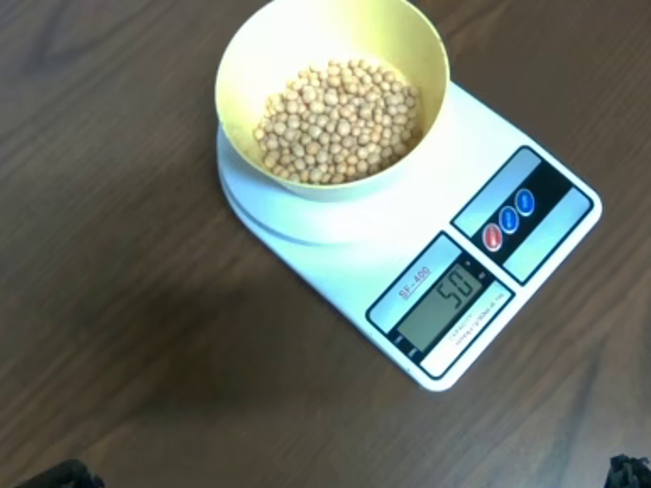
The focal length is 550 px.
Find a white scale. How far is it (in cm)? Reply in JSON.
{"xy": [513, 254], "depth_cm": 31.4}
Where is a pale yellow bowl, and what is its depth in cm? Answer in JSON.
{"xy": [330, 93], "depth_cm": 31.6}
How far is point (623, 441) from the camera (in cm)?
29.8
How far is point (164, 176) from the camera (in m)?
0.368
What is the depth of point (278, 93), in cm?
31.8
